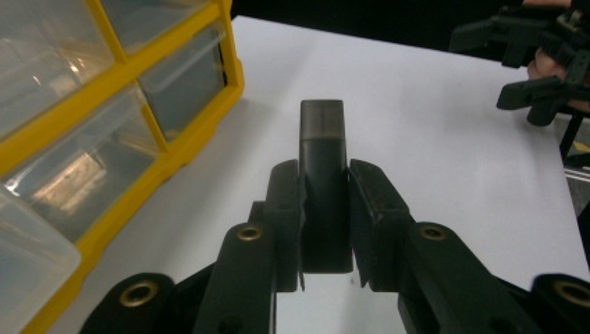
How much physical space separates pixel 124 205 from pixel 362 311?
0.211 m

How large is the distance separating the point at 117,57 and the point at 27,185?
10.1 centimetres

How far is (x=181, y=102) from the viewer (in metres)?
0.296

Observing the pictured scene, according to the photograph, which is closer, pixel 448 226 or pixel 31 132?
pixel 31 132

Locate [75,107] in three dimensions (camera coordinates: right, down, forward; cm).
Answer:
(-14.1, -3.8, 19.3)

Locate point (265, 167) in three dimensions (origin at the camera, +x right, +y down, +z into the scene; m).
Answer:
(-0.031, 0.000, 0.313)

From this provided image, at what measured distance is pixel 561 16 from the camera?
284mm

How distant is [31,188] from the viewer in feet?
0.580

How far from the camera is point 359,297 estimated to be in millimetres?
232

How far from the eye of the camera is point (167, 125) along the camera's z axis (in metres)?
0.286

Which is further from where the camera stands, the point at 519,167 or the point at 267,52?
the point at 267,52

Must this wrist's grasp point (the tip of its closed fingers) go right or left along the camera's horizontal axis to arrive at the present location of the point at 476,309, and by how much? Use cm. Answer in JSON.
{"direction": "right", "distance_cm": 1.8}

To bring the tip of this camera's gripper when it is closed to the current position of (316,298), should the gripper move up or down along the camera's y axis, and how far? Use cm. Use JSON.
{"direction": "down", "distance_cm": 9.3}

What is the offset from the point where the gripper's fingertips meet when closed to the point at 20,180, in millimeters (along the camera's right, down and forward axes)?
(-167, 0, 58)

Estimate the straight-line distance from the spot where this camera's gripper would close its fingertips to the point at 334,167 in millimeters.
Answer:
24

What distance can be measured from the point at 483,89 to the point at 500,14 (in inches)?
4.52

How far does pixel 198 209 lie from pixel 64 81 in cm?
14.1

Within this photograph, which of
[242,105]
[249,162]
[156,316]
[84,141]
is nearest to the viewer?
[156,316]

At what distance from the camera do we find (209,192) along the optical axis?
291mm

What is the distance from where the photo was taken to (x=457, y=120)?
1.210 feet

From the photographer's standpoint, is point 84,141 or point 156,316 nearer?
point 156,316

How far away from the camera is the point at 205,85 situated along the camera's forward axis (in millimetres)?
323

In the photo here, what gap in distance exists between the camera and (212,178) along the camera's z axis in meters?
0.302

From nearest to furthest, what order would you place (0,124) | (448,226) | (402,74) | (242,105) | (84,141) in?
(0,124) → (84,141) → (448,226) → (242,105) → (402,74)

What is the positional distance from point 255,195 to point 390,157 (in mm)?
150

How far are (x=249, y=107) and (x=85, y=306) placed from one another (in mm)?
255

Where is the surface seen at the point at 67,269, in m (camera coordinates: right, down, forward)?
(-0.092, 0.041, 0.120)
